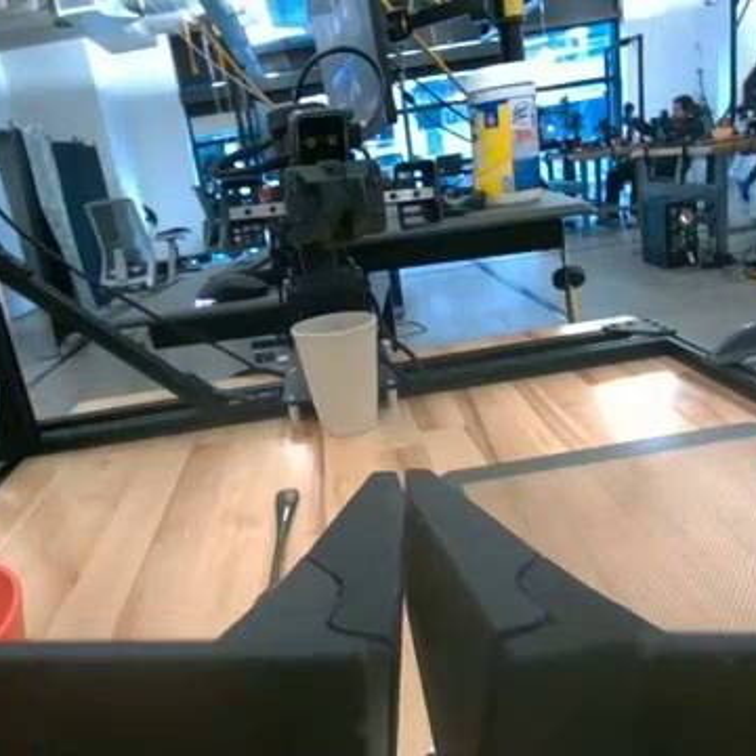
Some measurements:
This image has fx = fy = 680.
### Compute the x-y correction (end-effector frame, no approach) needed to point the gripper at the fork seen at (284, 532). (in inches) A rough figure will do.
2 in to the left / 9 in down.

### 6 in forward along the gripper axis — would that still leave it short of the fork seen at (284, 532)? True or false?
True.

